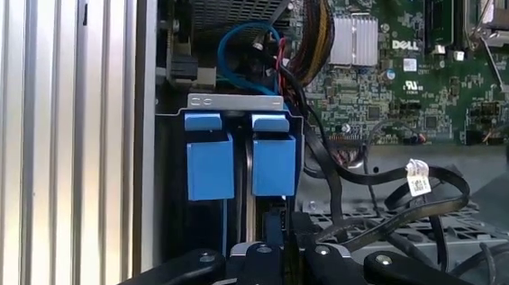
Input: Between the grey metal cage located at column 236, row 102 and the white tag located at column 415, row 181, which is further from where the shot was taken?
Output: It's the white tag.
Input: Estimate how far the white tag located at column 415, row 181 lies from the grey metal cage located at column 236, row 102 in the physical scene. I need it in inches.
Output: The distance is about 4.6 in.
